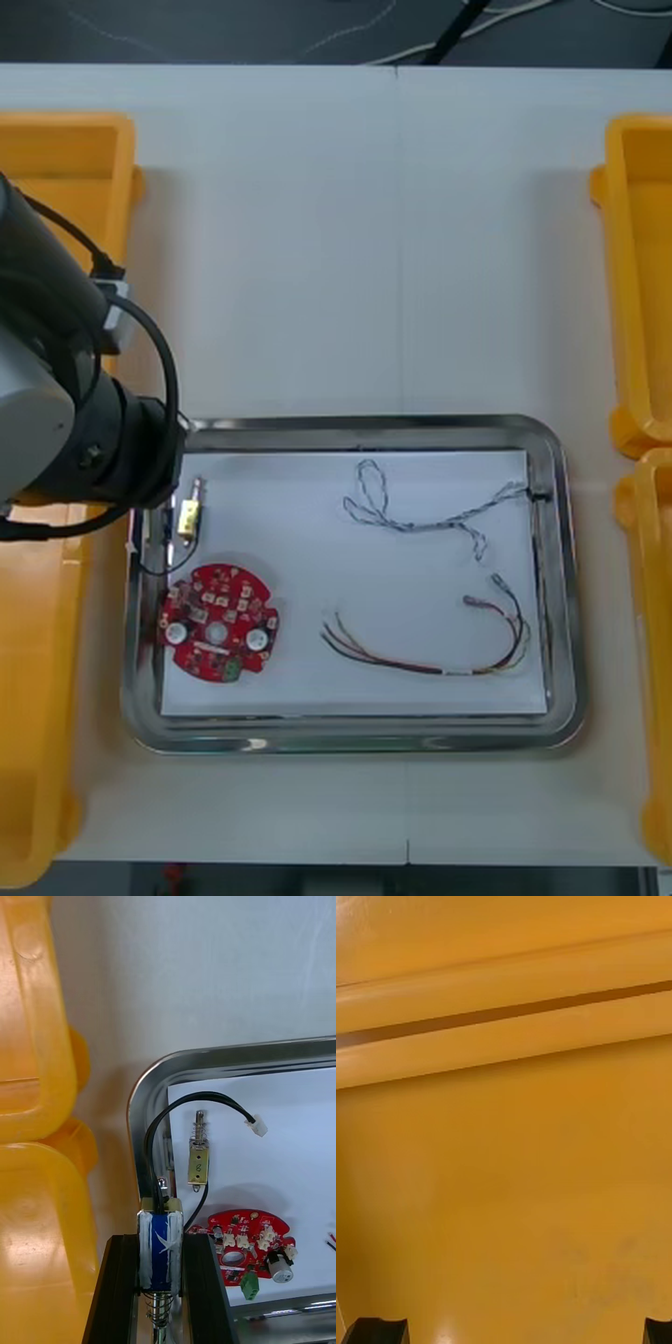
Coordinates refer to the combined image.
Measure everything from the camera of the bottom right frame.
<question>how far apart the bare yellow bin near column 552, row 1187 and pixel column 489, row 1120
Answer in cm.</question>
<answer>4.7 cm.</answer>
<question>Does pixel column 399, row 1107 sit beyond the 60 cm mark from the camera? Return a boolean.</question>
<answer>False</answer>
<question>Does the gap between the lens and the bare yellow bin near column 552, row 1187 exceed 50 cm? Return a boolean.</question>
<answer>False</answer>
<question>How far is pixel column 502, row 1187 from where the picture was taken, in cm?</question>
<answer>27.1 cm.</answer>
<question>Give me the depth of pixel column 489, row 1120. Answer in cm.</question>
<answer>26.1 cm.</answer>
<question>Is the distance from the camera to pixel column 393, row 958 smaller than the distance from the camera to pixel column 449, row 1269? Return a boolean.</question>
<answer>True</answer>
<question>What's the distance from my viewpoint to pixel column 551, row 1136, in cm?</question>
<answer>26.1 cm.</answer>
<question>How far is pixel column 374, row 1135 from where the picture was taken, in cm?</question>
<answer>26.9 cm.</answer>
